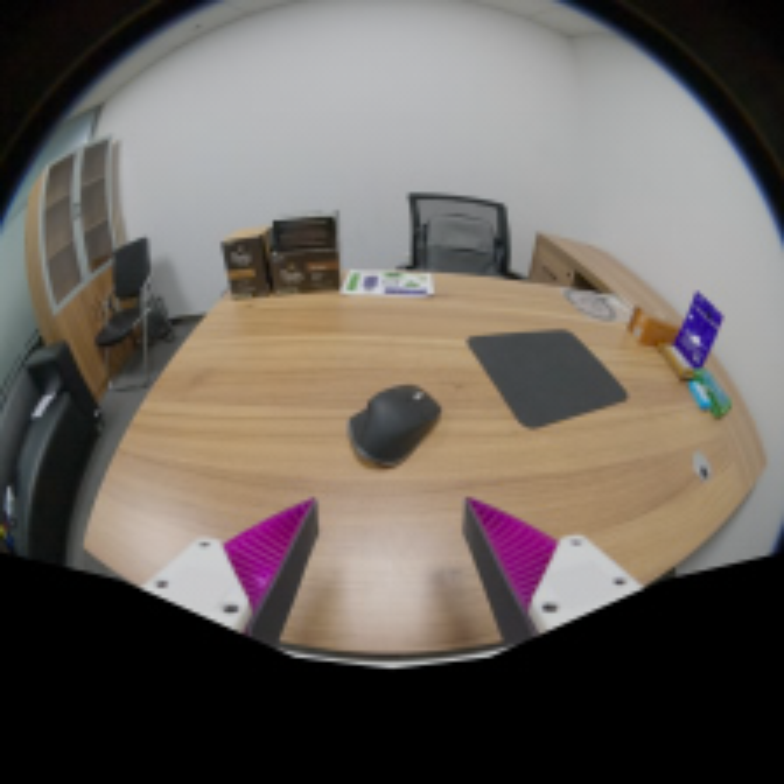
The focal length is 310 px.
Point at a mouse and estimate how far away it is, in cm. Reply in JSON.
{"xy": [397, 421], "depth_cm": 32.1}
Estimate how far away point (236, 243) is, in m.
0.519
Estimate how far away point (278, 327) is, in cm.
52.3
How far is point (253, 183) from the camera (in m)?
1.377
